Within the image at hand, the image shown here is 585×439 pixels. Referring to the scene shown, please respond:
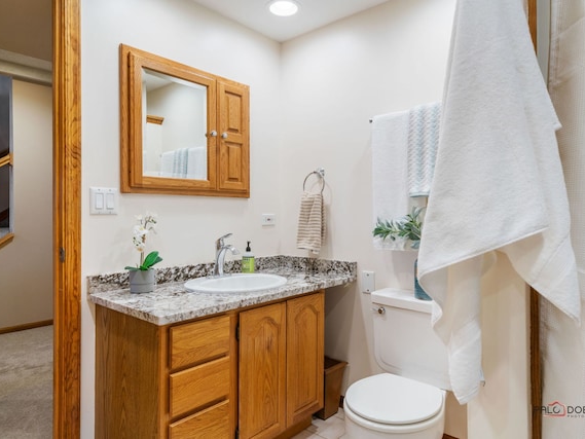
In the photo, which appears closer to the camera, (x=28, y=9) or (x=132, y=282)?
(x=132, y=282)

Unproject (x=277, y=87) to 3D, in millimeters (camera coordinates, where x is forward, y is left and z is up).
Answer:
(2590, 103, 890)

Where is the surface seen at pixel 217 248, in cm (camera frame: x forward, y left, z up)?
(218, 42, -16)

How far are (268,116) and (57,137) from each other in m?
1.26

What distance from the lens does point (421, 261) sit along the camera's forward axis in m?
0.57

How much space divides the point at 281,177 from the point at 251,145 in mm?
313

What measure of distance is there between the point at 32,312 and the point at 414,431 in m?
3.93

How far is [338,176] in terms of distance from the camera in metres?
2.30

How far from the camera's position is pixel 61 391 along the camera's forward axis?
63.1 inches

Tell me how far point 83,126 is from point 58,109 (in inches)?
4.4

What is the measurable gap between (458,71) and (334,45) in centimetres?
197

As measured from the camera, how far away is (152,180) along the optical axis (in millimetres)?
1906

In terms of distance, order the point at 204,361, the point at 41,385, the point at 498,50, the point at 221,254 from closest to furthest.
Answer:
1. the point at 498,50
2. the point at 204,361
3. the point at 221,254
4. the point at 41,385

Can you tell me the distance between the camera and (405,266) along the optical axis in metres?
1.99

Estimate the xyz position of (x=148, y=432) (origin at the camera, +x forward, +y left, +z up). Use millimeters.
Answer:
(1409, 524, -776)

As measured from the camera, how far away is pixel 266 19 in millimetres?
2283

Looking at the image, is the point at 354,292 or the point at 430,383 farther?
the point at 354,292

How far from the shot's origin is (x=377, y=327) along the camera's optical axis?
1.90m

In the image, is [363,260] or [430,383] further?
[363,260]

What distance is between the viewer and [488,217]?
525 millimetres

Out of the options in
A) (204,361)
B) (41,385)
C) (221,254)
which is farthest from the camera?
(41,385)

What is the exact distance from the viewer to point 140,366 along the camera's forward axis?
1457mm

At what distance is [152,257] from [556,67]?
5.29ft
